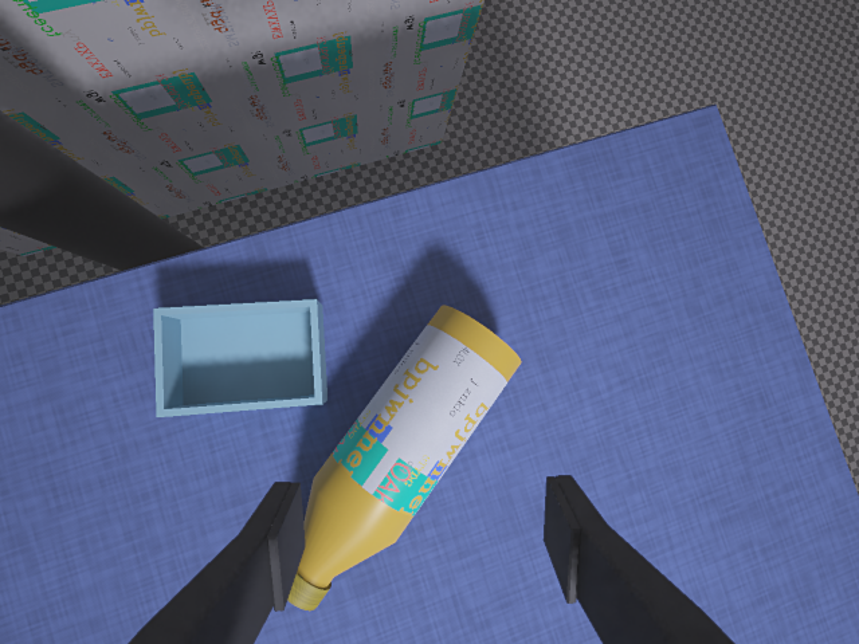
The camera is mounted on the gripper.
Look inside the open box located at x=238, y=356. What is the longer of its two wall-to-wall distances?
8.3 cm
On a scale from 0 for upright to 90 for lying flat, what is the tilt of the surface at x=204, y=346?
90 degrees
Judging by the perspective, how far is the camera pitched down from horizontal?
82 degrees
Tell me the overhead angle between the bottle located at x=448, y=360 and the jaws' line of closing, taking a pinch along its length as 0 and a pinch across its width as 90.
52 degrees
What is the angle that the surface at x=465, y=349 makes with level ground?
12 degrees
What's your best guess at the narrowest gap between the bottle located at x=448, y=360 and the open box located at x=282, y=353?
2.1 cm
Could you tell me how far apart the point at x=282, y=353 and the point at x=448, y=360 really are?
11.3 cm
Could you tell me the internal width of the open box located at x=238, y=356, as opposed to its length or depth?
5.3 cm
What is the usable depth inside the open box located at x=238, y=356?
2.8 cm
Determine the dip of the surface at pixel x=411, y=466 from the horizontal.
14 degrees
